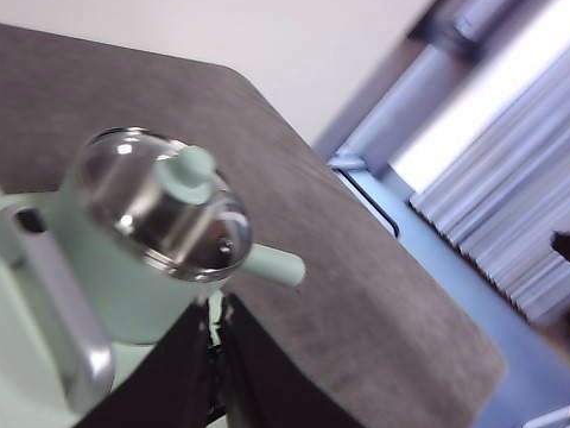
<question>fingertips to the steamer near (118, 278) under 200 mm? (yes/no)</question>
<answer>no</answer>
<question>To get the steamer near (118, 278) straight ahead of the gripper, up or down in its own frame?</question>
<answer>down</answer>
